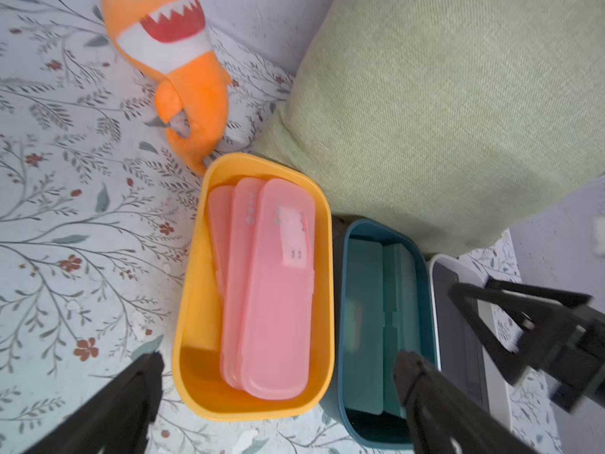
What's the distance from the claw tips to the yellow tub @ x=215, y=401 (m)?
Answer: I'd put it at 0.170 m.
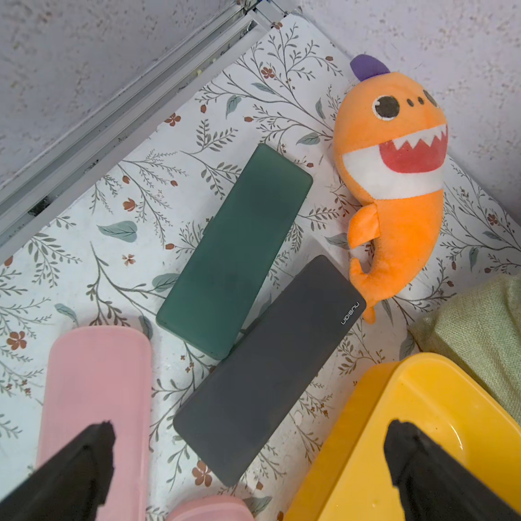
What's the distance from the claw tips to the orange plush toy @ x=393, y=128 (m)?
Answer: I'd put it at 0.266 m.
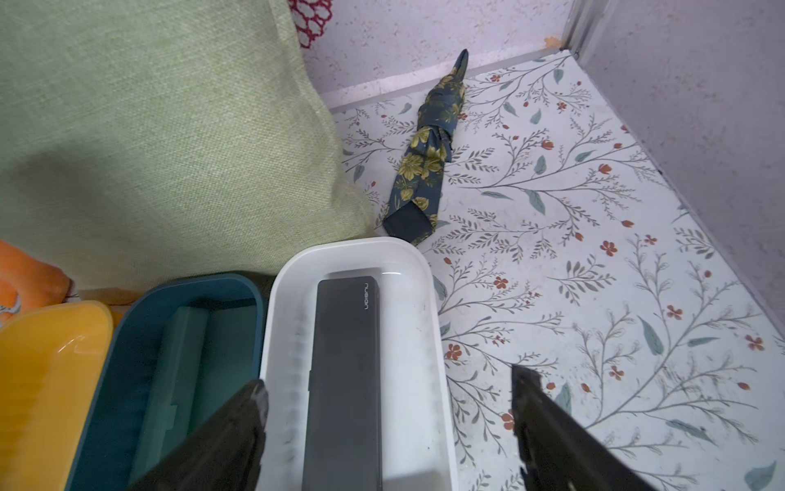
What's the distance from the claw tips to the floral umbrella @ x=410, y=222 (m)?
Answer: I'd put it at 0.271 m.
